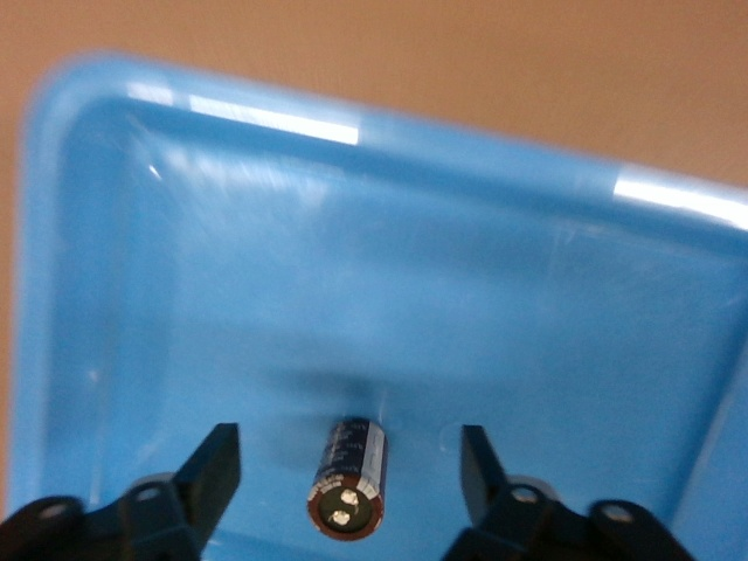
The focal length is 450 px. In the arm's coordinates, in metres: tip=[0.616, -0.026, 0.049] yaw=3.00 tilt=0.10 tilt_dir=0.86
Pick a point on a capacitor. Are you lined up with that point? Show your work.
Capacitor: pixel (347, 472)
Spot straight below the gripper: (361, 400)
Offset right in the image ≈ -0.002 m
Offset up in the image ≈ -0.010 m
Image right, in the arm's axes = (cos(yaw), sin(yaw)) = (cos(3.00), sin(3.00)) = (-0.990, 0.141)
Image up, in the arm's axes = (-sin(yaw), cos(yaw)) = (-0.141, -0.990)
Move = offset right × image right + offset up × image up = -0.002 × (-0.990, 0.141) + (-0.010) × (-0.141, -0.990) = (0.003, 0.010) m
Goal = tip + move = (0.616, -0.026) + (0.003, 0.010) = (0.619, -0.016) m
Length of the move = √(0.003² + 0.010²) = 0.010 m
Lined up (within 0.02 m)? 0.010 < 0.02, so yes
